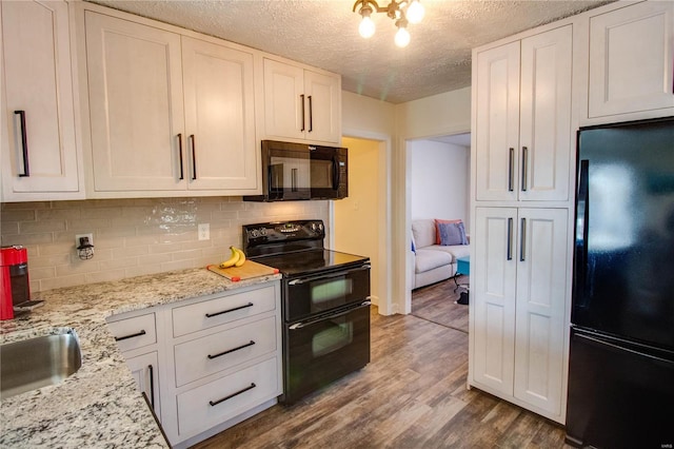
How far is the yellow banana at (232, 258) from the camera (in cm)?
235.2
